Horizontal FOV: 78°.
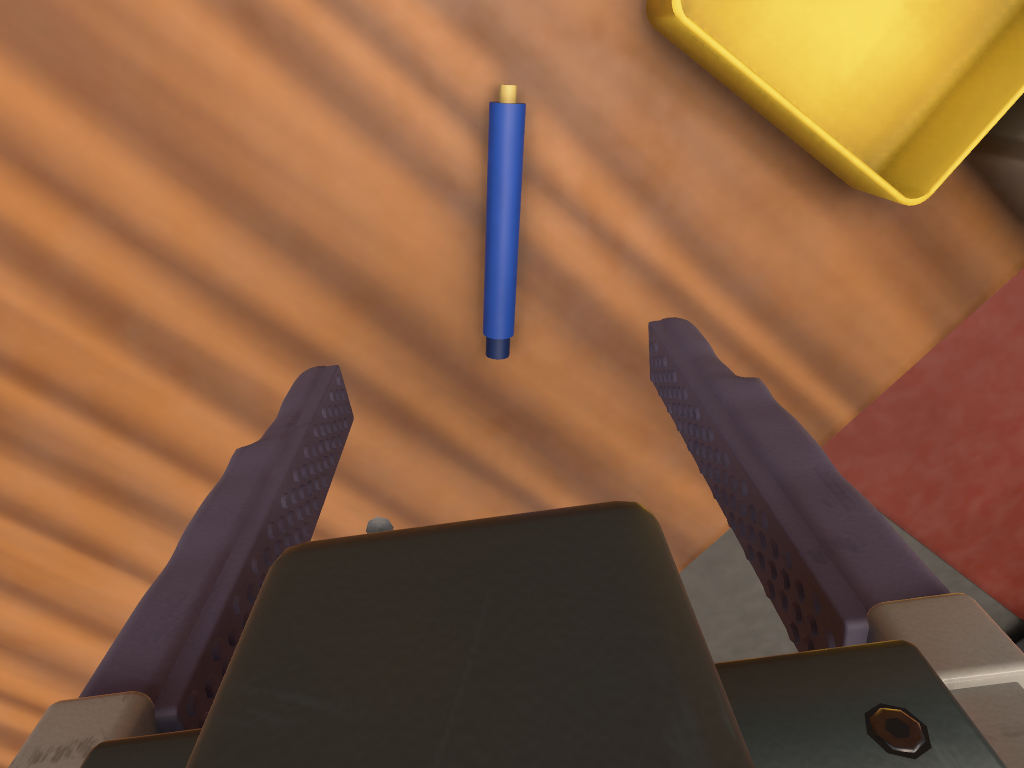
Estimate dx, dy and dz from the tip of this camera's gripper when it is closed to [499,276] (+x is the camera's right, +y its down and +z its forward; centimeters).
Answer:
(-0.2, -4.8, 13.2)

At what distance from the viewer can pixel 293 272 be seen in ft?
1.02

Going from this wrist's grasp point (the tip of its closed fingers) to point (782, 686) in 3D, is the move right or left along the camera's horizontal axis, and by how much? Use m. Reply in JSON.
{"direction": "right", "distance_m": 0.029}

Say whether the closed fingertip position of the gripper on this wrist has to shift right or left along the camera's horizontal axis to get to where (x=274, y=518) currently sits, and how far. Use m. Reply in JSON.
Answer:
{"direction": "left", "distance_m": 0.038}

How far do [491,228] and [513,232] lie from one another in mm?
10

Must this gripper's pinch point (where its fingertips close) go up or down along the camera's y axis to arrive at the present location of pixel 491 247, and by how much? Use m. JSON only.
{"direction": "up", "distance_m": 0.061}

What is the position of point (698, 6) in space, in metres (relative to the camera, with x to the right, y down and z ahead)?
(0.079, -0.159, 0.265)

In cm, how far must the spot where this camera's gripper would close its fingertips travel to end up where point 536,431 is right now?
19.4

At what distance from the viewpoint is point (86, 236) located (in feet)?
0.98

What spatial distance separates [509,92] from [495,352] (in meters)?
0.12

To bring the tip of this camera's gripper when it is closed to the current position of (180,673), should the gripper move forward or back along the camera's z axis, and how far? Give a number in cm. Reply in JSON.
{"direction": "back", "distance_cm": 8.7}

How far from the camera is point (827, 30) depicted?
272 mm

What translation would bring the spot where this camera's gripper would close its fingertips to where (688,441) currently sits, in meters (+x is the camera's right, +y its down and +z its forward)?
(0.042, 0.016, -0.033)

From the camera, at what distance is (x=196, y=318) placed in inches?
12.58

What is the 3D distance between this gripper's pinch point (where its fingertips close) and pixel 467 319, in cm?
16.2

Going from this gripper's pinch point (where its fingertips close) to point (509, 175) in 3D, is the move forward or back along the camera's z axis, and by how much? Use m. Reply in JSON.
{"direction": "forward", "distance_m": 0.112}

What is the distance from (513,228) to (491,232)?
0.034 feet

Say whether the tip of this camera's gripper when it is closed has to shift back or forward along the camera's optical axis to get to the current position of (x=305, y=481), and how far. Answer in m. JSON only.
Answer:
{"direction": "back", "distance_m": 0.039}

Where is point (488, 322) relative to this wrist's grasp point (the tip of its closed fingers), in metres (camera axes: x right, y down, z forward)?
(-0.008, -0.027, 0.145)

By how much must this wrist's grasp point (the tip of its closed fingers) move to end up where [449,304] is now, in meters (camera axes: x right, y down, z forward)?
(-0.028, -0.037, 0.154)
